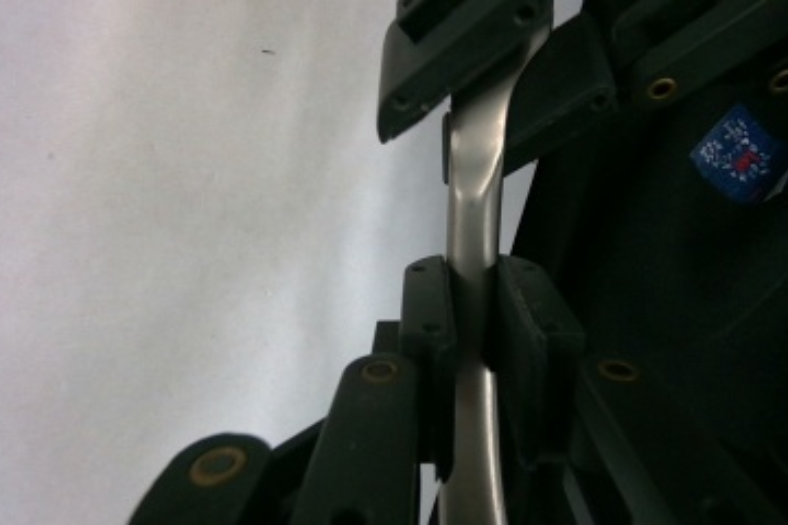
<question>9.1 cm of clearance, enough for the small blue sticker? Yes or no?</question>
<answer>yes</answer>
